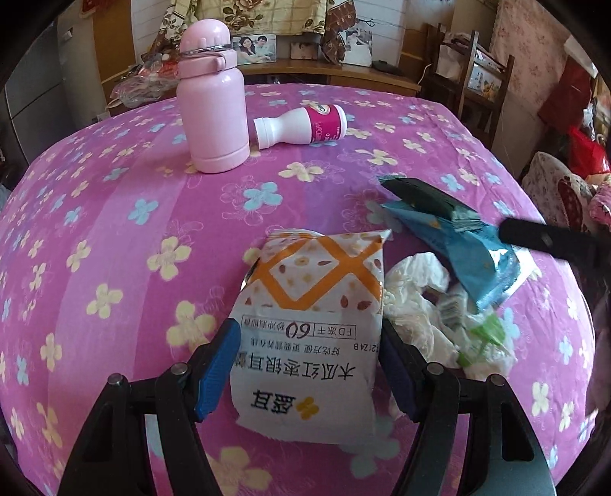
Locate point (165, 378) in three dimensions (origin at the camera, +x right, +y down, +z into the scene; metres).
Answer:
(-0.050, 0.042, 0.066)

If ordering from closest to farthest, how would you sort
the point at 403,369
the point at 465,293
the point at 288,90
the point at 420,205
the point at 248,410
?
the point at 403,369
the point at 248,410
the point at 465,293
the point at 420,205
the point at 288,90

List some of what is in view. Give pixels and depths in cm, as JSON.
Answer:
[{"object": "blue packet", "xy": [454, 248], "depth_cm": 14.3}, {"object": "pink flask", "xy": [214, 102], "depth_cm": 16.3}, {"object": "flowered pink table", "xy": [114, 228], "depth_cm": 18.0}, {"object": "dark green packet", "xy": [420, 194], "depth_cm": 16.6}]

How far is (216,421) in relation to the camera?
0.104 metres

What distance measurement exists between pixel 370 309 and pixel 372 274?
1.9cm

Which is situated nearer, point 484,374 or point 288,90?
point 484,374

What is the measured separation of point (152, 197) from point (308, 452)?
0.861ft

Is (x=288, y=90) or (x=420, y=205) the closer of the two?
(x=420, y=205)

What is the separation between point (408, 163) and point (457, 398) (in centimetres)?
28.2

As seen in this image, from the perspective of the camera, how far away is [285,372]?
0.351 feet

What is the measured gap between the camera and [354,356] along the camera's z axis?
10.2 centimetres

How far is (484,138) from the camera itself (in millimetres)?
968

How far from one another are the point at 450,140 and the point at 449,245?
34.0cm

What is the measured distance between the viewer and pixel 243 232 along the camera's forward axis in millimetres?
182

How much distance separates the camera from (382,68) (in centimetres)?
101.8

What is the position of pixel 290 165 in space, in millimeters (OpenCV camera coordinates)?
(-16, -105, 238)

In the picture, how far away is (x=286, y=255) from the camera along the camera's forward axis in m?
0.137

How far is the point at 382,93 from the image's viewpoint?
488 mm
